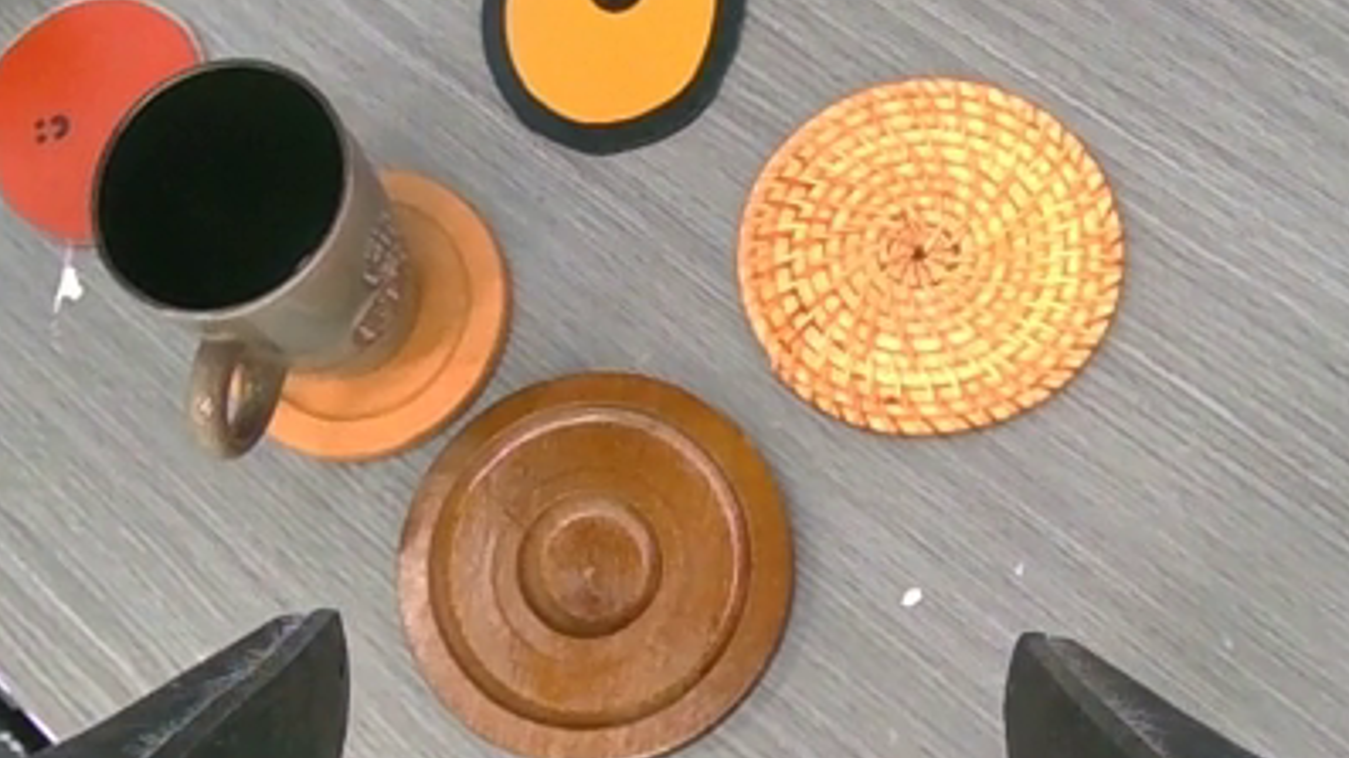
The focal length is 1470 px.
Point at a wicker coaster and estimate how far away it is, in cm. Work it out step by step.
Position in the image: (929, 260)
Opposite edges: (749, 317), (1110, 197)
Apparent size = √((1110 - 749)² + (317 - 197)²) = 380 px
Actual size ≈ 10.5 cm
Depth = focal length × actual size / apparent size = 1470 × 10.5 / 380 = 40.6 cm
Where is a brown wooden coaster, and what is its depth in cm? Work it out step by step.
Position in the image: (596, 531)
Opposite edges: (402, 571), (793, 571)
Apparent size = 793 - 402 = 391 px
Actual size ≈ 10.8 cm
Depth = focal length × actual size / apparent size = 1470 × 10.8 / 391 = 40.6 cm
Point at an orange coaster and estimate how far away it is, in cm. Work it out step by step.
Position in the image: (358, 419)
Opposite edges: (349, 461), (469, 210)
Apparent size = √((469 - 349)² + (461 - 210)²) = 278 px
Actual size ≈ 8.2 cm
Depth = focal length × actual size / apparent size = 1470 × 8.2 / 278 = 43.4 cm
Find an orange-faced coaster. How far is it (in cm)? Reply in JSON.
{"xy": [107, 45], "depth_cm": 47.5}
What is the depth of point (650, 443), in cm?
40.5
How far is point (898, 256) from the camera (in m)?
0.413
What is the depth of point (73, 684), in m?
0.426
